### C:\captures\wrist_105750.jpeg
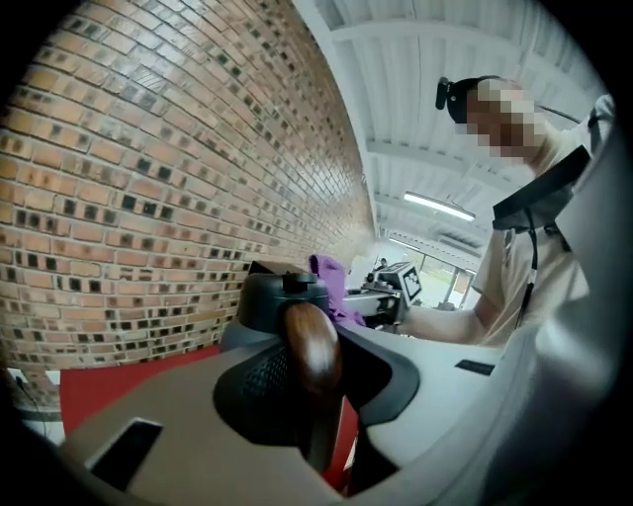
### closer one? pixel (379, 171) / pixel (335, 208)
pixel (335, 208)

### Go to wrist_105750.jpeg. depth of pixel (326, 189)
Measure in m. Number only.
1.29

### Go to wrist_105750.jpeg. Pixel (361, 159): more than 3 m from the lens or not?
no

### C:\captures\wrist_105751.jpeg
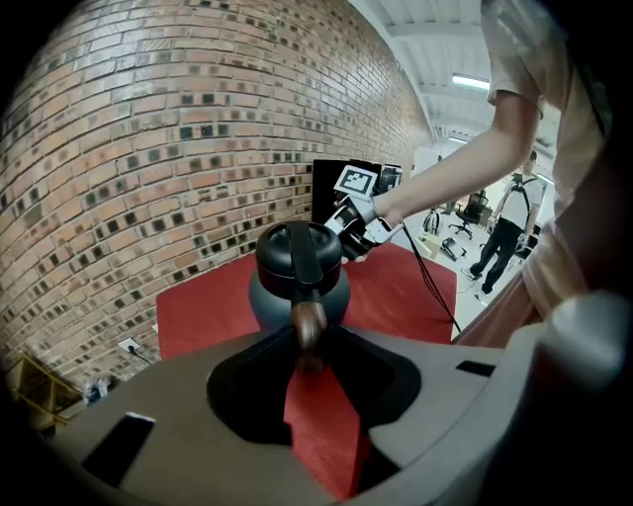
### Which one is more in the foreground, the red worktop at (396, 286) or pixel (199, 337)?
pixel (199, 337)

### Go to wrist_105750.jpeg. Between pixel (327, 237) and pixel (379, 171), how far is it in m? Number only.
2.02

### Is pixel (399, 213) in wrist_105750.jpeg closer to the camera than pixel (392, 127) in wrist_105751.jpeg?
no

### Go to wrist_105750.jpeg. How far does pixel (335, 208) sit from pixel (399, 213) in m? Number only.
3.42

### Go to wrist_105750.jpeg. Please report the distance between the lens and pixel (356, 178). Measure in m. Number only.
1.83

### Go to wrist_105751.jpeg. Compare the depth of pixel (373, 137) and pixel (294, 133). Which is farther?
pixel (373, 137)

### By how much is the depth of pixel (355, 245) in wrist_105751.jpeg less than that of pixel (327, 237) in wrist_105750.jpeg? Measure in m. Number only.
1.41

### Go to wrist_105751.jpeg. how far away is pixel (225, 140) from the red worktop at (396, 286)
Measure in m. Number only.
0.79

